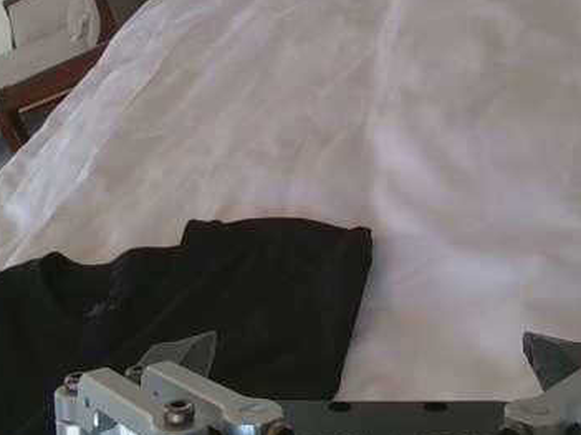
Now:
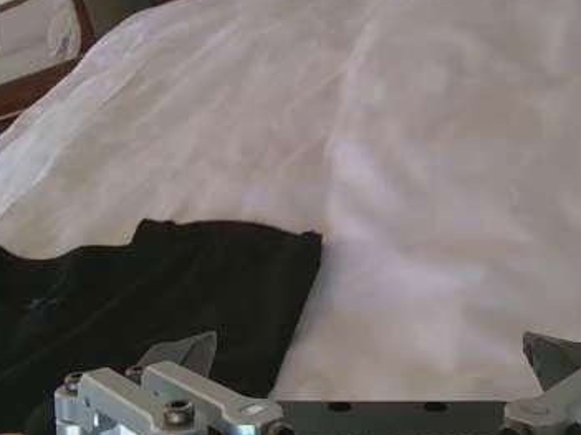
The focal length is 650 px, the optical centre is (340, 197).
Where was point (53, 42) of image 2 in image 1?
[73, 27]
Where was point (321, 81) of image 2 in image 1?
[353, 63]
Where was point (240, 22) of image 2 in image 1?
[263, 1]
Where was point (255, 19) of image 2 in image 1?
out of view
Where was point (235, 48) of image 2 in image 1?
[261, 31]
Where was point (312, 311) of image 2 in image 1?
[368, 310]
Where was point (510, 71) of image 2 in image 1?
[549, 44]
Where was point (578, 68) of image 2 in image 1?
out of view
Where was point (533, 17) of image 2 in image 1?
out of view
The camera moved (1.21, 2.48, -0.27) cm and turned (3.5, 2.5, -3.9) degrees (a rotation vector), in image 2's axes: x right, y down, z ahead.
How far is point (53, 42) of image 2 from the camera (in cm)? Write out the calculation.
Match in image 1: (73, 27)
Lens distortion: small
Without the rotation = (73, 27) rotated by (-3.5, -2.5, 3.9) degrees = (55, 47)
Parallax in y = 47 − 42 = 5 px, too small to triangulate
Estimated depth ≈ 310.3 cm
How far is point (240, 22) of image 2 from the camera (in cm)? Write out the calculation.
Match in image 1: (263, 1)
Lens distortion: small
Without the rotation = (263, 1) rotated by (-3.5, -2.5, 3.9) degrees = (248, 37)
Parallax in y = 37 − 22 = 15 px
Pixels from centre = 37 − 197 = -160 px
Depth = (focal length × move down − pixels from centre × move ahead) ÷ parallax = (650 × 2.48 − (-160) × (-0.27)) ÷ 15 = (1612 − 43.2) ÷ 15 = 1568.8 ÷ 15 = 104.6 cm
